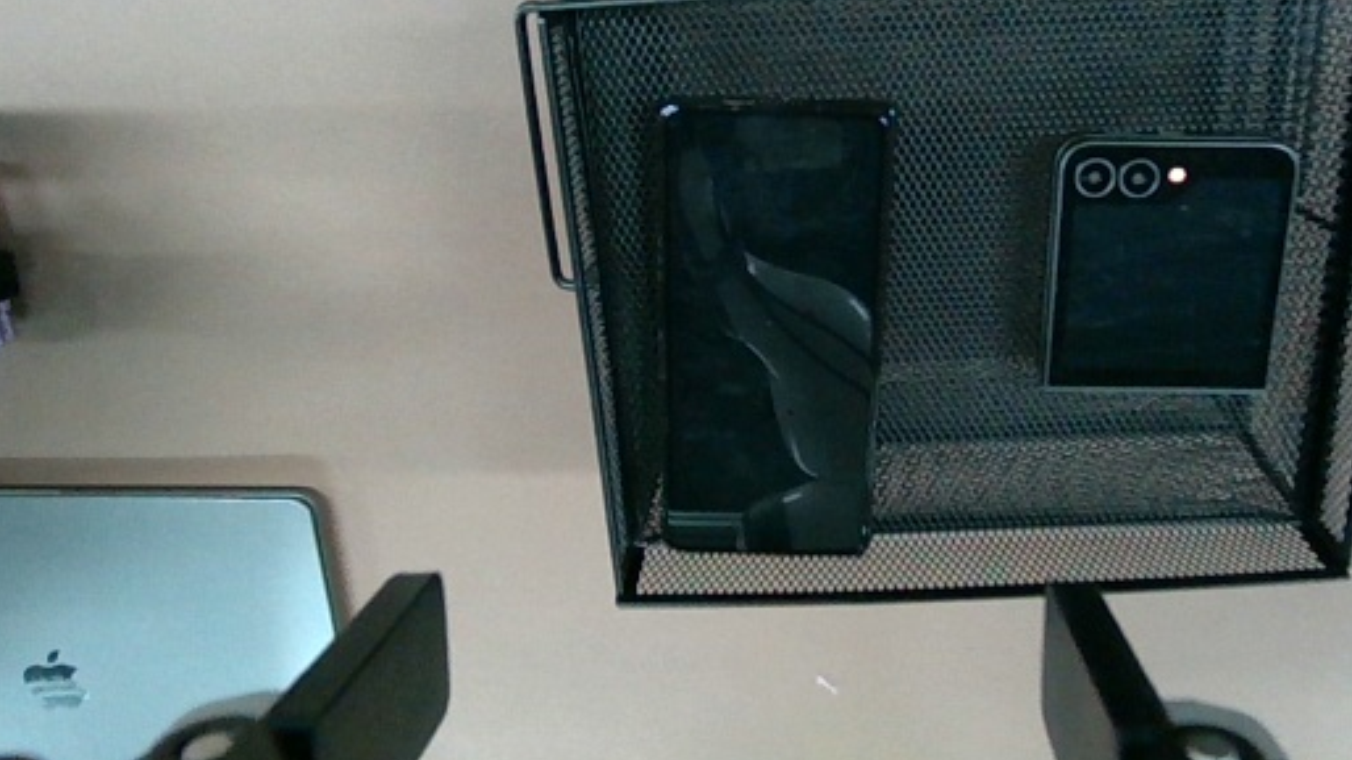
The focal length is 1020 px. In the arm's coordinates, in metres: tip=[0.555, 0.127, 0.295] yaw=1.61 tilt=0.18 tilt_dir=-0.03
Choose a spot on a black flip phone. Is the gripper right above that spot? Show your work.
Black flip phone: at (1169, 266)
Spot straight below the gripper: (788, 277)
Gap right in the picture ≈ 0.117 m
Gap up in the picture ≈ 0.004 m
Picture right, in the arm's axes = (cos(yaw), sin(yaw)) = (cos(1.61), sin(1.61)) = (-0.039, 0.999)
Picture up, in the arm's axes = (-sin(yaw), cos(yaw)) = (-0.999, -0.039)
Move = gap right * picture right + gap up * picture up = 0.117 * (-0.039, 0.999) + 0.004 * (-0.999, -0.039) = (-0.009, 0.117) m
New position = tip + move = (0.555, 0.127) + (-0.009, 0.117) = (0.546, 0.244) m
Distance to move = sqrt((-0.009)^2 + 0.117^2) = 0.117 m
Lined up (within 0.02 m)? 0.117 >= 0.02, so no
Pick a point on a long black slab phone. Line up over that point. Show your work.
Long black slab phone: at (772, 327)
Spot straight below the gripper: (788, 277)
Gap right in the picture ≈ -0.005 m
Gap up in the picture ≈ -0.017 m
Picture right, in the arm's axes = (cos(yaw), sin(yaw)) = (cos(1.61), sin(1.61)) = (-0.039, 0.999)
Picture up, in the arm's axes = (-sin(yaw), cos(yaw)) = (-0.999, -0.039)
Move = gap right * picture right + gap up * picture up = -0.005 * (-0.039, 0.999) + (-0.017) * (-0.999, -0.039) = (0.017, -0.004) m
New position = tip + move = (0.555, 0.127) + (0.017, -0.004) = (0.572, 0.123) m
Distance to move = sqrt(0.017^2 + (-0.004)^2) = 0.017 m
Lined up to begin with (within 0.02 m)? 0.017 < 0.02, so yes
